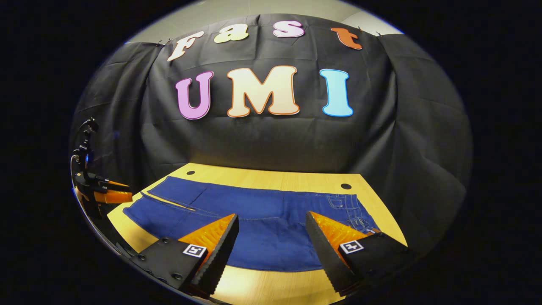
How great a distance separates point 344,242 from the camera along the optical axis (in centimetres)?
7.7

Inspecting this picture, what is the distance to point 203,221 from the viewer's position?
14.00 inches

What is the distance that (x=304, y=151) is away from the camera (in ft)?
2.580

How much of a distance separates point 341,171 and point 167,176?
42.81 inches

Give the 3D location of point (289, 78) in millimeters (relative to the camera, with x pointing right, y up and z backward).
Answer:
(106, 503, -654)

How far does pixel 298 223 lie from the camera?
0.367m

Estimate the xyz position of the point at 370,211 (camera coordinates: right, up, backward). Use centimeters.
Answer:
(40.1, -25.2, -39.4)

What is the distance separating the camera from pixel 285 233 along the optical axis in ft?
1.080

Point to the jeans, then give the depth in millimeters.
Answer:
(263, 220), 385 millimeters

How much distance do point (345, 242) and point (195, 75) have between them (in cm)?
107.6

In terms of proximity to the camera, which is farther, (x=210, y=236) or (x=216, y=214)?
(x=216, y=214)

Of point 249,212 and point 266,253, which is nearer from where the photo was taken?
point 266,253

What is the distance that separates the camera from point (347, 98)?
65.0 centimetres

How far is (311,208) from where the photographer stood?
1.437ft

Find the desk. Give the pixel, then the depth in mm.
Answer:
[271, 176], 744 mm

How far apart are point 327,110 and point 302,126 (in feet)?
0.618

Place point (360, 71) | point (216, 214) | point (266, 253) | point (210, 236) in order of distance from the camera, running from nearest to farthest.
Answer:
point (210, 236) → point (266, 253) → point (216, 214) → point (360, 71)

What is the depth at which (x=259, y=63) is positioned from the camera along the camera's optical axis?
0.636 meters

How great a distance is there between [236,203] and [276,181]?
0.880ft
